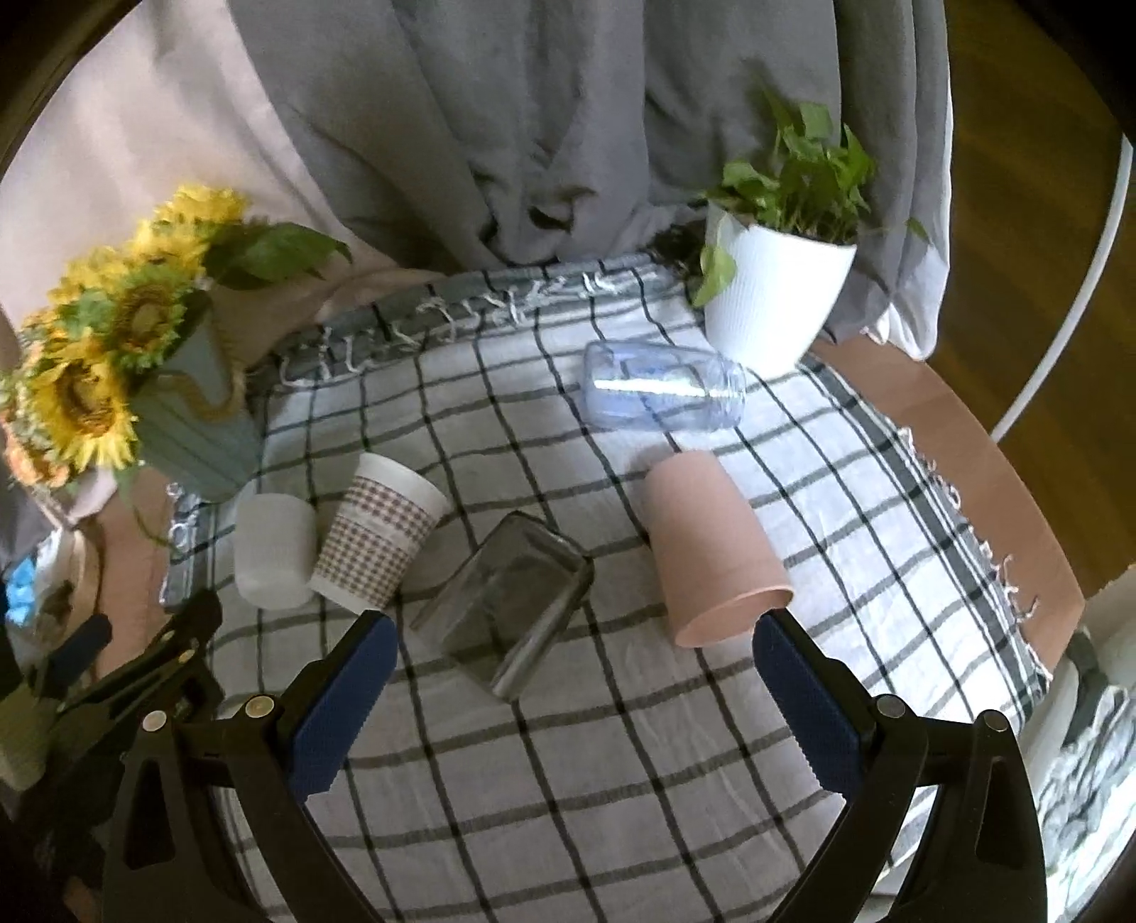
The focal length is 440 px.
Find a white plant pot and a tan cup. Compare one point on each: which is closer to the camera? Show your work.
White plant pot: pixel (779, 299), depth ≈ 32.0 cm
Tan cup: pixel (723, 575), depth ≈ 21.1 cm
Comparison: 21.1 < 32.0
Closer: tan cup
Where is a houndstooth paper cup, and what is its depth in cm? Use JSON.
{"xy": [388, 510], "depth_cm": 24.8}
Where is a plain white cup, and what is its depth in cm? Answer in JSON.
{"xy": [274, 543], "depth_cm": 24.3}
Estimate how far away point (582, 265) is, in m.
0.442
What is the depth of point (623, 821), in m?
0.194
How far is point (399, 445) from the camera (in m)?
0.355
